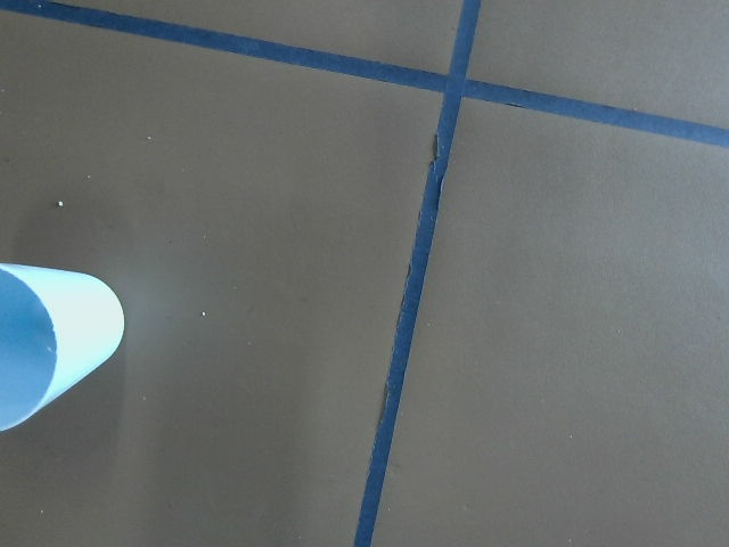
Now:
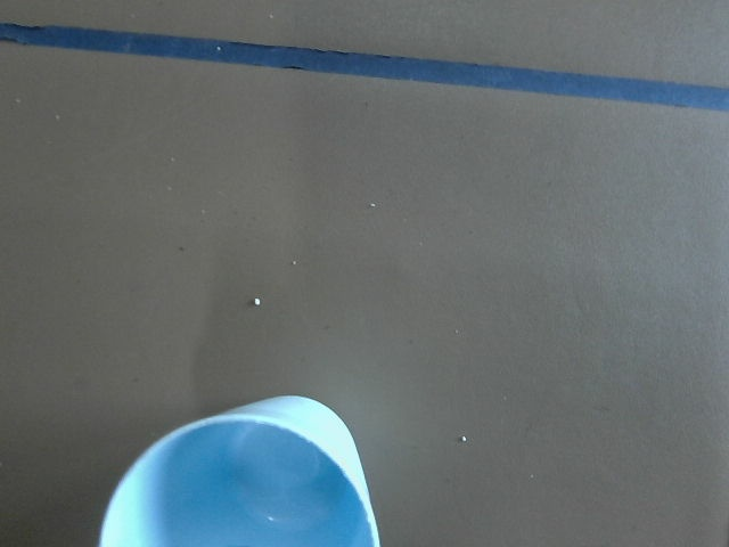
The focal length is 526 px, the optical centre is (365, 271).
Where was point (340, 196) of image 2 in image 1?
[125, 129]
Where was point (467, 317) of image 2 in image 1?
[212, 227]
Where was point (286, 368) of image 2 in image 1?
[80, 254]
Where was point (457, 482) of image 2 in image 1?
[197, 343]
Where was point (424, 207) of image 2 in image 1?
[186, 143]
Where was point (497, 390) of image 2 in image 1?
[230, 281]
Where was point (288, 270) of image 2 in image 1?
[84, 182]
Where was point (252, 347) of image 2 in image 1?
[56, 236]
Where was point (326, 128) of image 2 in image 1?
[117, 76]
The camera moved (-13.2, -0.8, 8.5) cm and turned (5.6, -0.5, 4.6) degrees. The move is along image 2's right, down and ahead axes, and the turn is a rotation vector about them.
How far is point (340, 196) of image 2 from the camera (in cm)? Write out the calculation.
Same point in image 1: (125, 129)
Lens distortion: small
Without the rotation = (125, 129) rotated by (-5.6, 0.5, -4.6) degrees = (127, 202)
Parallax in x = 127 - 340 = -213 px
Pixels from centre = 127 - 365 = -238 px
Depth = (focal length * move right - pixels from centre * move ahead) / parallax = (526 * (-13.2) - (-238) * 8.5) / (-213) = (-6943.2 - (-2023)) / (-213) = -4920.2 / (-213) = 23.1 cm
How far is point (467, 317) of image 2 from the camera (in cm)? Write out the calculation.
Same point in image 1: (212, 227)
Lens distortion: small
Without the rotation = (212, 227) rotated by (-5.6, 0.5, -4.6) degrees = (216, 291)
Parallax in x = 216 - 467 = -251 px
Pixels from centre = 216 - 365 = -149 px
Depth = (focal length * move right - pixels from centre * move ahead) / parallax = (526 * (-13.2) - (-149) * 8.5) / (-251) = (-6943.2 - (-1266.5)) / (-251) = -5676.7 / (-251) = 22.6 cm
